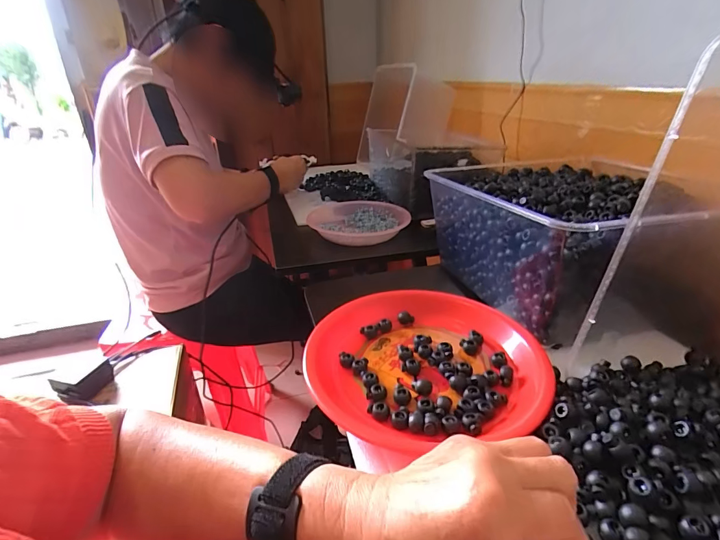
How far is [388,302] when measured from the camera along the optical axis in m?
0.475

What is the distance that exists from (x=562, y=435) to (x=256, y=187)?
641mm

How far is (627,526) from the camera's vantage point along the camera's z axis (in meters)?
0.240

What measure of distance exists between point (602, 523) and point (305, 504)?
19.1 centimetres

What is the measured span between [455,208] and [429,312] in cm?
15.7

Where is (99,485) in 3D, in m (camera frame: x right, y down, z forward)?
(-0.178, 0.147, 0.265)

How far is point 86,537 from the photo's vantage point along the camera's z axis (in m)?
0.252

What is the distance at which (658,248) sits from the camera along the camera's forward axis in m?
0.368

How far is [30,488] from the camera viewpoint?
0.687 ft

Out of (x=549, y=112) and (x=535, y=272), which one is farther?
(x=549, y=112)

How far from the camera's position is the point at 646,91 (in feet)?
1.857

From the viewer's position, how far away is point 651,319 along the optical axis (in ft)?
1.408

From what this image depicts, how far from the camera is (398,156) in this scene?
46.79 inches

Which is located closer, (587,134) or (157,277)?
(587,134)

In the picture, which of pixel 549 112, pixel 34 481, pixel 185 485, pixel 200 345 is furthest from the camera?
pixel 200 345

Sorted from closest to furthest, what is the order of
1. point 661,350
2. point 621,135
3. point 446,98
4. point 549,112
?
point 661,350 → point 621,135 → point 549,112 → point 446,98

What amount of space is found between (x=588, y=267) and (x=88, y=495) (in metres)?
0.437

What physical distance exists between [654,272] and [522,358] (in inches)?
6.39

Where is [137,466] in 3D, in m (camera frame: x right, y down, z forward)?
(-0.159, 0.140, 0.276)

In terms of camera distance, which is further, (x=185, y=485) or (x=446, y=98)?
(x=446, y=98)

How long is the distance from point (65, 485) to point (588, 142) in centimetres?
83.4

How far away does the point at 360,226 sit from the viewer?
2.537ft

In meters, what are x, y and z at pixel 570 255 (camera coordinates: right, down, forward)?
(0.195, -0.014, 0.358)
